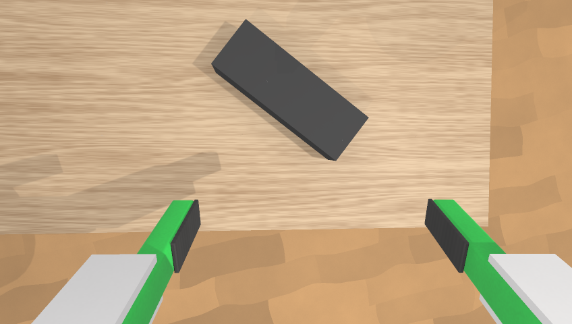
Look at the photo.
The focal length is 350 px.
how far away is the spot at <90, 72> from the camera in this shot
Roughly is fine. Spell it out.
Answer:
Thirty-two centimetres
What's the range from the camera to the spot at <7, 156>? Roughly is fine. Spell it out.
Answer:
Thirty-two centimetres
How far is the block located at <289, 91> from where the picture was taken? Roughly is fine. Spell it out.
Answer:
Thirty-one centimetres
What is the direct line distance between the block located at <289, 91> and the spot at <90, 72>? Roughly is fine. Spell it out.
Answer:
Nineteen centimetres
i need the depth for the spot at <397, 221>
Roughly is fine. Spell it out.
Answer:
Thirty-five centimetres
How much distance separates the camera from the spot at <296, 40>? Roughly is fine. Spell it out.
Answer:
Thirty-four centimetres
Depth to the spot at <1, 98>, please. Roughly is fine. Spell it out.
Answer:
Thirty-two centimetres
